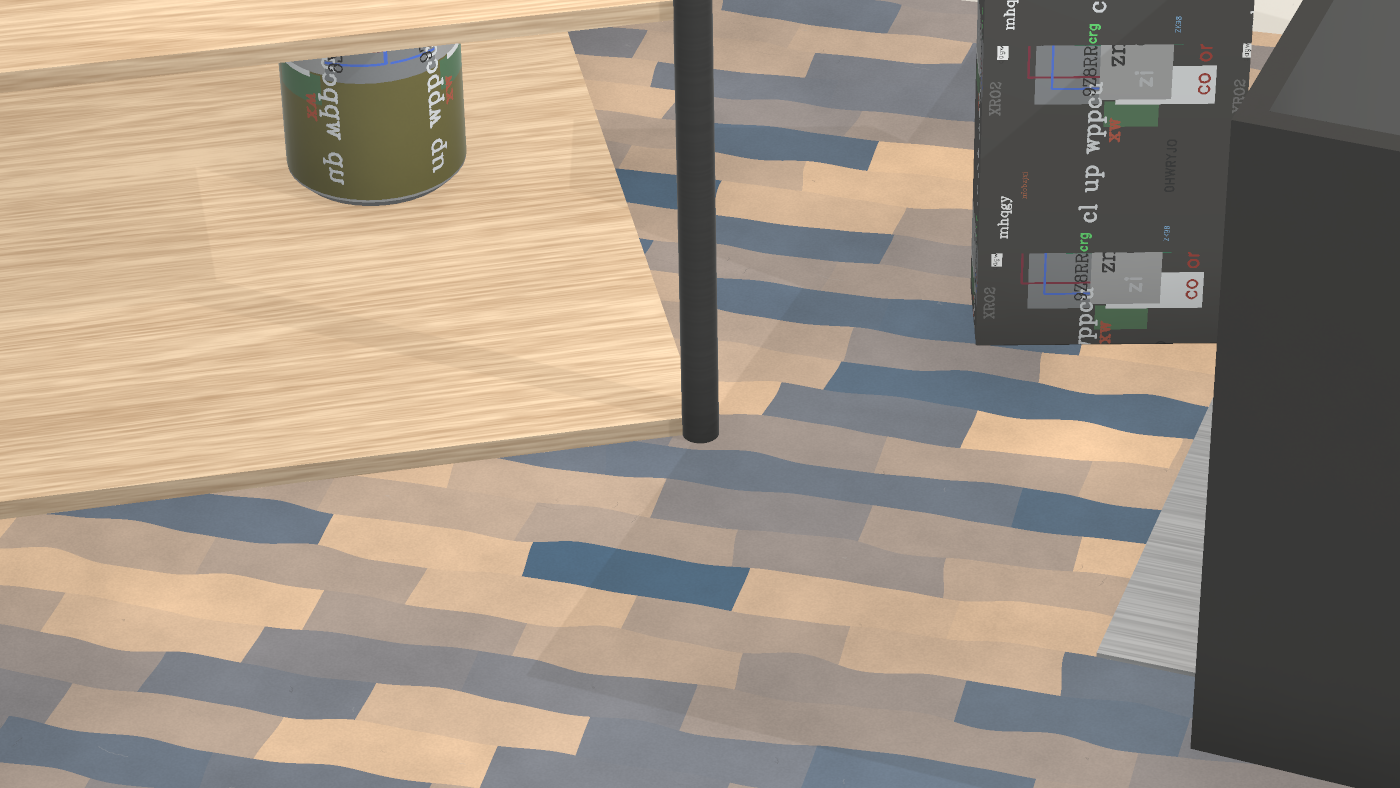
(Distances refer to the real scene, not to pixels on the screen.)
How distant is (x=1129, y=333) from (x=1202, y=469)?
7.9 centimetres

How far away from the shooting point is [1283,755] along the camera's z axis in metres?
1.249

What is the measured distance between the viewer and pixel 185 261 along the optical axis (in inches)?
58.45

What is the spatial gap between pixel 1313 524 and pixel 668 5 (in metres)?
0.269

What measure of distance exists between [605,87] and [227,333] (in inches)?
8.65

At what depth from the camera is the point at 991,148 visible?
55.09 inches

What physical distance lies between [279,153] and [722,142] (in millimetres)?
165

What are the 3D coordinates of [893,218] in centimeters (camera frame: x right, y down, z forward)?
(7.0, -6.4, 151.5)

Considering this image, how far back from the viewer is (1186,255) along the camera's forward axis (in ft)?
4.668

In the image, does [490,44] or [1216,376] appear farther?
[490,44]

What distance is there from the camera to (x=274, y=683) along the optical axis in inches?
50.96

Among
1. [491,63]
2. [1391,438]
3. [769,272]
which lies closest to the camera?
[1391,438]

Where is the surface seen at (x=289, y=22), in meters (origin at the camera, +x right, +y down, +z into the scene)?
(-0.128, -0.116, 1.301)

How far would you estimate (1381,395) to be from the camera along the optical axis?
3.827ft

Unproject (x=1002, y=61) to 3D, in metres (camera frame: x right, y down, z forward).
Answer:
(0.100, -0.110, 1.380)

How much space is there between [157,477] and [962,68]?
0.393 metres

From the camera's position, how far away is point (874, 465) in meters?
1.386

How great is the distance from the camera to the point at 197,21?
1303mm

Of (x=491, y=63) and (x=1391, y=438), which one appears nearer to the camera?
(x=1391, y=438)

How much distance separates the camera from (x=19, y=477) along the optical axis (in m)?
1.376

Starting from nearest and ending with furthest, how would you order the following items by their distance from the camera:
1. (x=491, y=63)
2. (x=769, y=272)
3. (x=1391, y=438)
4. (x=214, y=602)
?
1. (x=1391, y=438)
2. (x=214, y=602)
3. (x=769, y=272)
4. (x=491, y=63)

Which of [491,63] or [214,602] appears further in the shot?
[491,63]

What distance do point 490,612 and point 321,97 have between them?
0.250m
